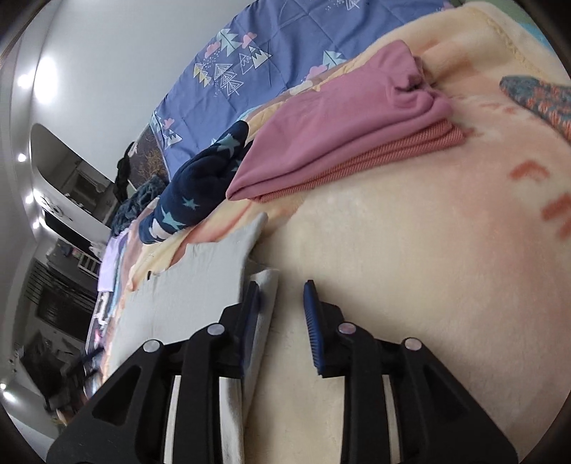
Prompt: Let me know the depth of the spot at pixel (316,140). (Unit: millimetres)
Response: 148 millimetres

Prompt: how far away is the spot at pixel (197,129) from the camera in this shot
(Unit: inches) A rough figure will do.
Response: 35 inches

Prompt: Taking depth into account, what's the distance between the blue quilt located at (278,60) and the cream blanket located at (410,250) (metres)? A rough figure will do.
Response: 0.85 metres

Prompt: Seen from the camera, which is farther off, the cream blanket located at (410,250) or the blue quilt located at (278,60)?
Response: the blue quilt

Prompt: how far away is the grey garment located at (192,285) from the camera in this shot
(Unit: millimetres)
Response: 205 millimetres

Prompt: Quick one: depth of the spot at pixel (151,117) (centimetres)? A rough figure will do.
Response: 94 centimetres

